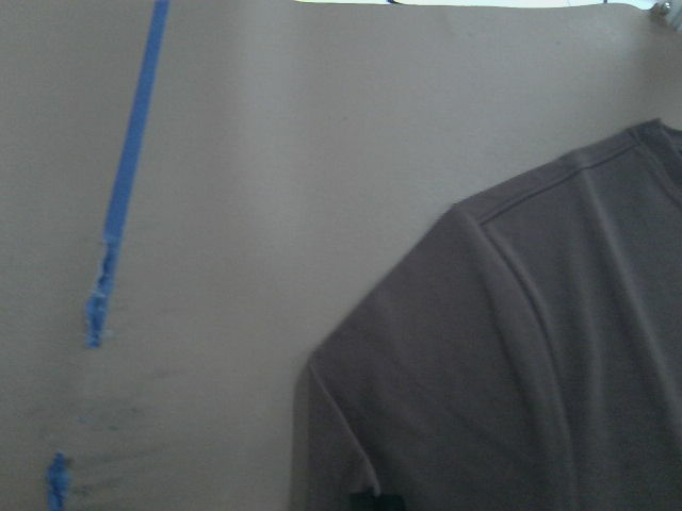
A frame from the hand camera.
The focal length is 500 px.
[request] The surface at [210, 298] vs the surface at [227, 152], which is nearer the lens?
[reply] the surface at [210, 298]
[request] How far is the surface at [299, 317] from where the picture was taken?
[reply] 23.2 centimetres
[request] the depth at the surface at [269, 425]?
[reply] 20.9 centimetres
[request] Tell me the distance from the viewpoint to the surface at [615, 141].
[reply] 30.1 centimetres
